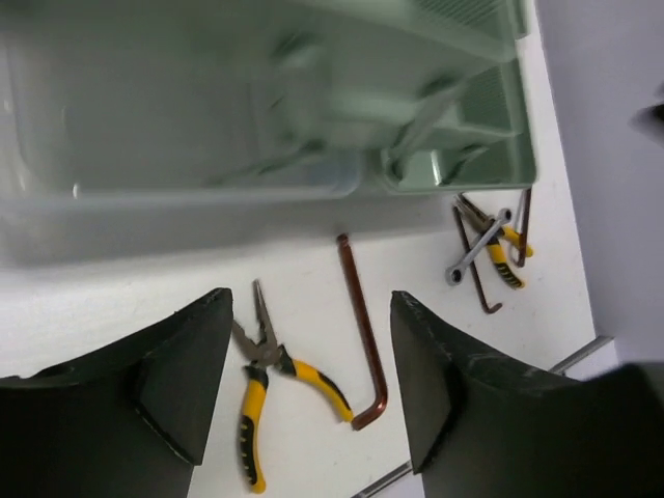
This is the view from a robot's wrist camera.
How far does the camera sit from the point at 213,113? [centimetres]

It's about 32.8 cm away.

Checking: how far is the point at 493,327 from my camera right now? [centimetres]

The point at 493,327 sits about 51.4 cm away.

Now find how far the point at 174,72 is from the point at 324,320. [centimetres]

approx 23.9 cm

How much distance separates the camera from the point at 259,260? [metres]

0.339 m.

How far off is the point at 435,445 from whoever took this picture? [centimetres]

About 9.0 cm from the camera.

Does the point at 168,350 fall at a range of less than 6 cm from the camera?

No

